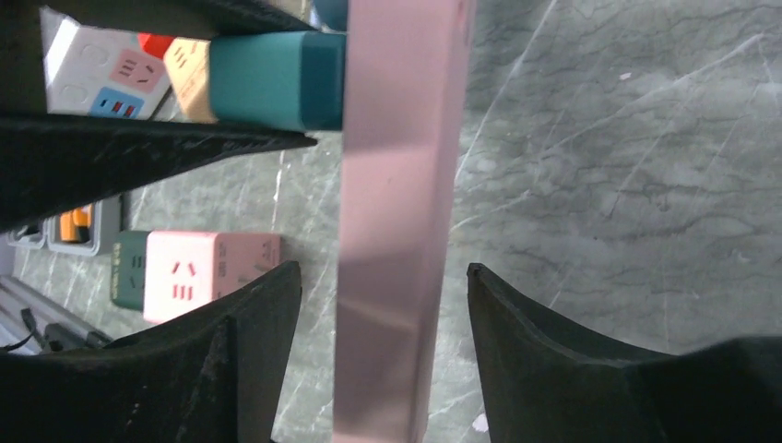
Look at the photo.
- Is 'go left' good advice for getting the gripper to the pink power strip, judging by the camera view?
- yes
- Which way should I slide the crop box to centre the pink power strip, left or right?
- left
